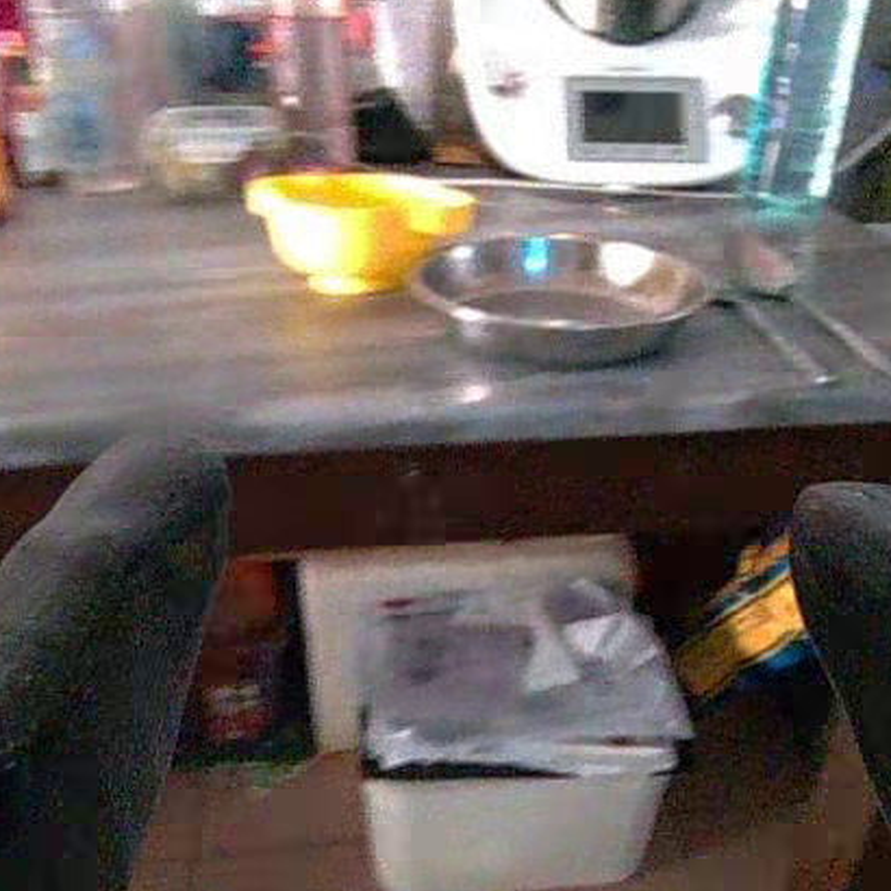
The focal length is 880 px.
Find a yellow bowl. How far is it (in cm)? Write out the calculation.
Position in the image: (355, 233)
Endpoints: (268, 234), (459, 234)
Span in pixels = 459 - 268 = 191 px
True span ≈ 11.5 cm
Depth = focal length × true span / span in pixels = 880 × 11.5 / 191 = 53.0 cm
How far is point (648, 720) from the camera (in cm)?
84.2
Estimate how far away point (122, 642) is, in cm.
7.2
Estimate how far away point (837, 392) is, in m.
0.42
